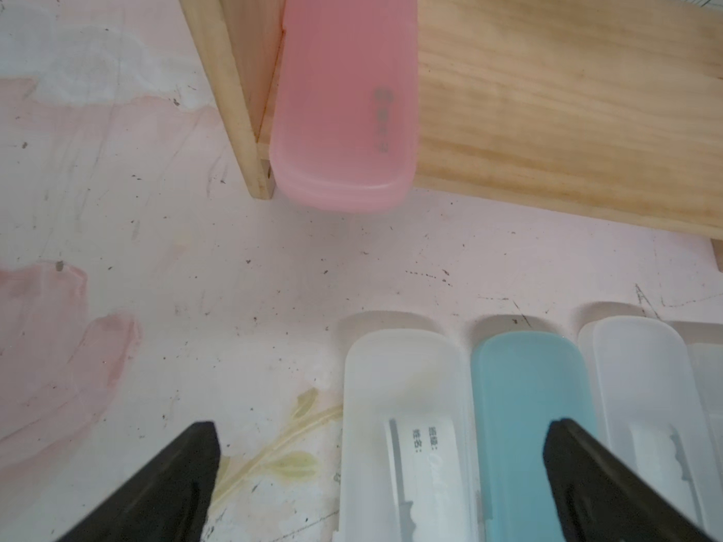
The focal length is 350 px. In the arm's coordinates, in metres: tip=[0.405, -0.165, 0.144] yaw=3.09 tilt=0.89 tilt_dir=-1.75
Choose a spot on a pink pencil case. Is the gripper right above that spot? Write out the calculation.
Pink pencil case: at (348, 76)
Where the gripper would land: (347, 422)
Error right in the picture ≈ -0.013 m
Error up in the picture ≈ 0.161 m
Picture right, in the arm's axes = (cos(yaw), sin(yaw)) = (cos(3.09), sin(3.09)) = (-0.999, 0.052)
Picture up, in the arm's axes = (-sin(yaw), cos(yaw)) = (-0.052, -0.999)
Move = error right × picture right + error up × picture up = -0.013 × (-0.999, 0.052) + 0.161 × (-0.052, -0.999) = (0.005, -0.162) m
New position = tip + move = (0.405, -0.165) + (0.005, -0.162) = (0.410, -0.327) m
Distance to move = √(0.005² + (-0.162)²) = 0.162 m
Lined up (within 0.02 m)? 0.162 ≥ 0.02, so no
